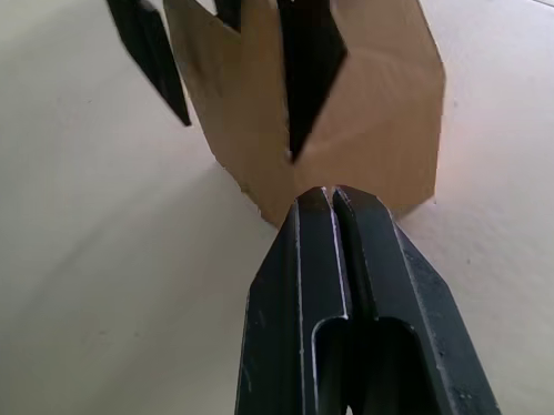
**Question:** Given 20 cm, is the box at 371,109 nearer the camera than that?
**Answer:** yes

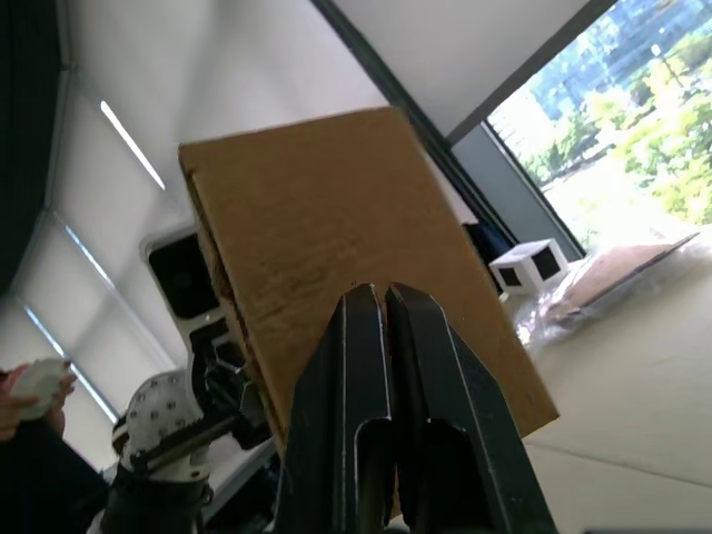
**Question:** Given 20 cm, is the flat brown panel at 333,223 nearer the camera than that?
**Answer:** yes

